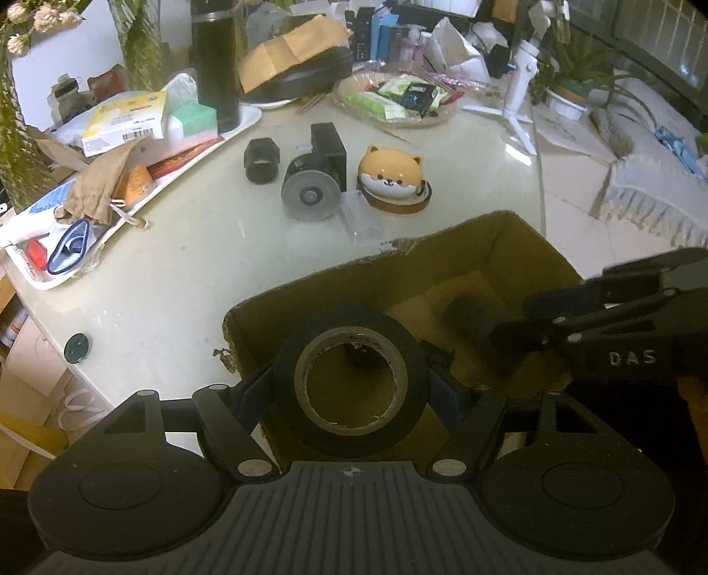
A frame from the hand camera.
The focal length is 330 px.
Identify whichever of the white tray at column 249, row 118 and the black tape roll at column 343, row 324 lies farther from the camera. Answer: white tray
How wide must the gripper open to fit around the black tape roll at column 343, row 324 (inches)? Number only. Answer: 2.7
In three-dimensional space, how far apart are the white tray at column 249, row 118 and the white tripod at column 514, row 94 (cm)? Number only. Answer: 49.4
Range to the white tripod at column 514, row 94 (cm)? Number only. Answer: 49.2
